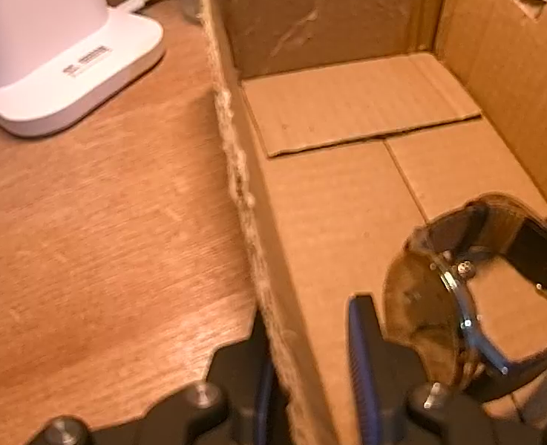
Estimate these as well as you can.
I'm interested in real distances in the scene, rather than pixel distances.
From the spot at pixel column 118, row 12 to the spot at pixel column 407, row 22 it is 17.0 centimeters.
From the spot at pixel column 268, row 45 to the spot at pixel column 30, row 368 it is 16.8 centimeters.
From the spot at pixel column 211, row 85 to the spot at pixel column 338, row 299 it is 12.6 centimeters.
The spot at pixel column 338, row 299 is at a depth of 14.4 centimeters.
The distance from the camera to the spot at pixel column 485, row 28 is 17.6 centimeters.
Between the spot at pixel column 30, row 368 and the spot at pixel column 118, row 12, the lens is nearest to the spot at pixel column 30, row 368.
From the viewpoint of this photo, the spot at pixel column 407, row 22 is 20.7 centimeters away.
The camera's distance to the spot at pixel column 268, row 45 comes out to 20.2 centimeters.
